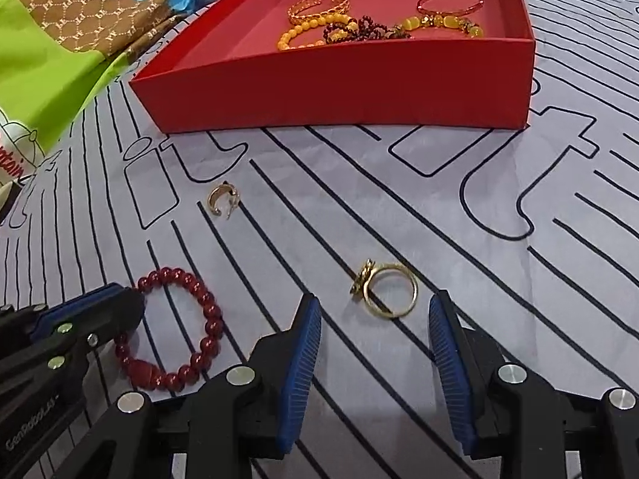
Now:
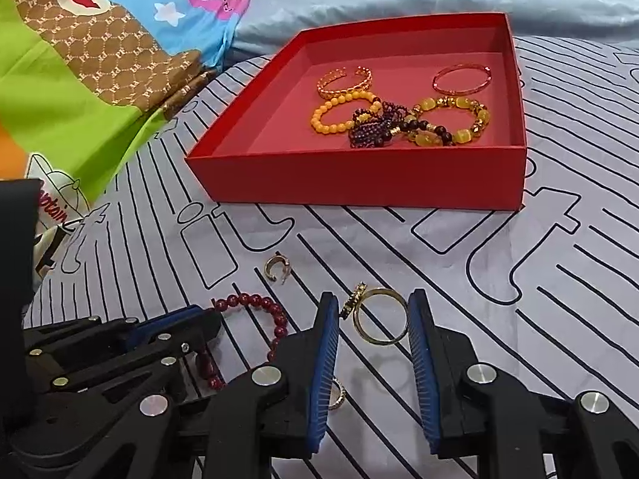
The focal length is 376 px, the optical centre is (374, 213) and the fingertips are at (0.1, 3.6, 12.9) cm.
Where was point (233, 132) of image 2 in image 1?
[188, 58]
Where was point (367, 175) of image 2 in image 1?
[336, 77]
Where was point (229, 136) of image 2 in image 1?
[183, 61]
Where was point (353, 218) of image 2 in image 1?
[317, 138]
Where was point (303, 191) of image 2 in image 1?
[259, 108]
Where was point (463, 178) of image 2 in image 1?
[456, 83]
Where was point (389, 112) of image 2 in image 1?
[367, 29]
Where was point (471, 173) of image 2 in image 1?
[467, 75]
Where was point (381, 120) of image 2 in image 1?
[357, 37]
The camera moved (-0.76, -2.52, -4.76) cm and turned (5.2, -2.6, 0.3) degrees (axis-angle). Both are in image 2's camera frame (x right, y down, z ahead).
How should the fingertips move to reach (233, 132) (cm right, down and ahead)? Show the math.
In image 1: (188, 58)
Lens distortion: too large to triangulate
Depth by eye ≈ 31.4 cm
Right of the camera ≈ -12.6 cm
Down from the camera ≈ -7.2 cm
Offset = (right, down, depth) - fingertips = (-12.6, -7.2, 31.4) - (0.1, 3.6, 12.9) = (-12.7, -10.8, 18.5) cm
Between the fingers? no
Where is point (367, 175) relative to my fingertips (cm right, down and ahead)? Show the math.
In image 1: (336, 77)
Lens distortion: small
Without the rotation = (336, 77) rotated by (-5.2, 2.6, -0.3) degrees = (353, 115)
Parallax in y = 115 - 175 = -60 px
Pixels from centre = 115 - 213 = -98 px
Depth = (focal length × move down - pixels from centre × move ahead) / parallax = (376 × (-2.52) - (-98) × (-4.76)) / (-60) = (-947.52 - 466.48) / (-60) = -1414 / (-60) = 23.6 cm
Right of the camera = (x - centre x) × depth / focal length = (367 - 374) × 23.6 / 376 = -0.4 cm
Down from the camera = (y - centre y) × depth / focal length = (175 - 213) × 23.6 / 376 = -2.4 cm
Offset = (right, down, depth) - fingertips = (-0.4, -2.4, 23.6) - (0.1, 3.6, 12.9) = (-0.5, -6.0, 10.7) cm
Between the fingers? no
